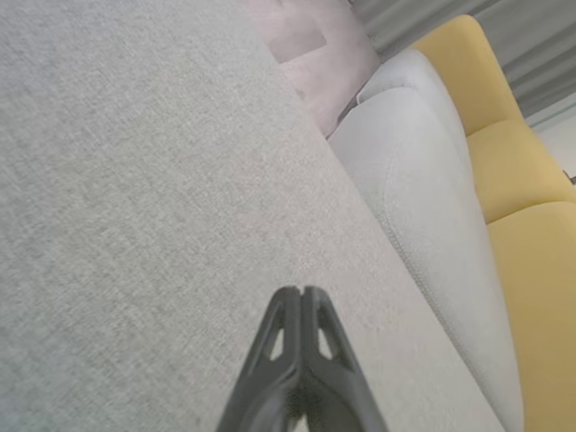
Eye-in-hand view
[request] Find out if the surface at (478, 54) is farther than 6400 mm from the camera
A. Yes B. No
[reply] B.
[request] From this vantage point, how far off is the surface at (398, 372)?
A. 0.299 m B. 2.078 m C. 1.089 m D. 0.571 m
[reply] A.
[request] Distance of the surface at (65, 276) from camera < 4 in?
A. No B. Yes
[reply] A.
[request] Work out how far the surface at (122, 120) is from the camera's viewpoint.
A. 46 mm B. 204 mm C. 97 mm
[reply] B.
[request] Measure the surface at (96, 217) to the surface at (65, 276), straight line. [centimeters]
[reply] 2.8 cm.
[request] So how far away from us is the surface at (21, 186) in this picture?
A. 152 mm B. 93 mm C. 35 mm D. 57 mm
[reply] A.
